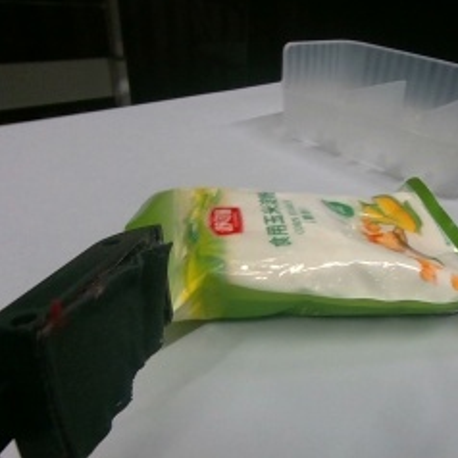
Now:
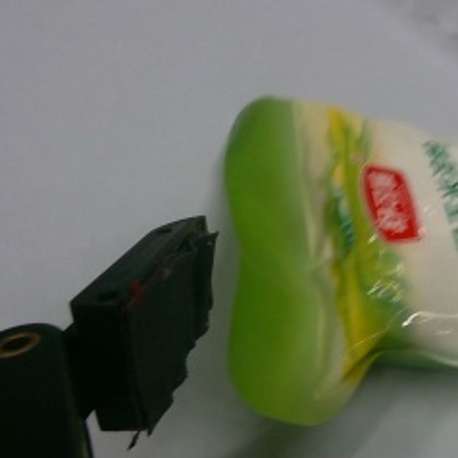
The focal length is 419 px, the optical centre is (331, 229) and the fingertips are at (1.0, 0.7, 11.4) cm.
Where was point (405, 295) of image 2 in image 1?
[223, 255]
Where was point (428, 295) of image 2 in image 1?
[240, 254]
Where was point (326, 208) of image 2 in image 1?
[185, 232]
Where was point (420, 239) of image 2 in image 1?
[241, 232]
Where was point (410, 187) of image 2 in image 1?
[241, 212]
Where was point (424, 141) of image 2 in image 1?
[257, 192]
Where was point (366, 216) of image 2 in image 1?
[207, 227]
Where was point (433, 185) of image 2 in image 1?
[258, 209]
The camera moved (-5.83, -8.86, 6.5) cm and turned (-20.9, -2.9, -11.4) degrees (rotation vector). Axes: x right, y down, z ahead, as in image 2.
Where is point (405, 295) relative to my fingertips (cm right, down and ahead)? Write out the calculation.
In image 1: (223, 255)
Lens distortion: small
Without the rotation = (223, 255) rotated by (20.9, 2.9, 11.4) degrees = (253, 78)
Parallax in y = 78 - 295 = -217 px
Pixels from centre = 78 - 229 = -151 px
Depth = (focal length * move down - pixels from centre * move ahead) / parallax = (419 * (-8.86) - (-151) * 6.5) / (-217) = (-3712.34 - (-981.5)) / (-217) = -2730.84 / (-217) = 12.6 cm
Right of the camera = (x - centre x) * depth / focal length = (405 - 331) * 12.6 / 419 = 2.2 cm
Down from the camera = (y - centre y) * depth / focal length = (295 - 229) * 12.6 / 419 = 2.0 cm
Offset = (right, down, depth) - fingertips = (2.2, 2.0, 12.6) - (1.0, 0.7, 11.4) = (1.2, 1.3, 1.2) cm
Is that point where the fingertips would close? maybe
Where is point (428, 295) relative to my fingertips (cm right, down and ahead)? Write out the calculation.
In image 1: (240, 254)
Lens distortion: small
Without the rotation = (240, 254) rotated by (20.9, 2.9, 11.4) degrees = (270, 81)
Parallax in y = 81 - 295 = -214 px
Pixels from centre = 81 - 229 = -148 px
Depth = (focal length * move down - pixels from centre * move ahead) / parallax = (419 * (-8.86) - (-148) * 6.5) / (-214) = (-3712.34 - (-962)) / (-214) = -2750.34 / (-214) = 12.9 cm
Right of the camera = (x - centre x) * depth / focal length = (428 - 331) * 12.9 / 419 = 3.0 cm
Down from the camera = (y - centre y) * depth / focal length = (295 - 229) * 12.9 / 419 = 2.0 cm
Offset = (right, down, depth) - fingertips = (3.0, 2.0, 12.9) - (1.0, 0.7, 11.4) = (2.0, 1.3, 1.5) cm
Is that point where the fingertips would close? maybe
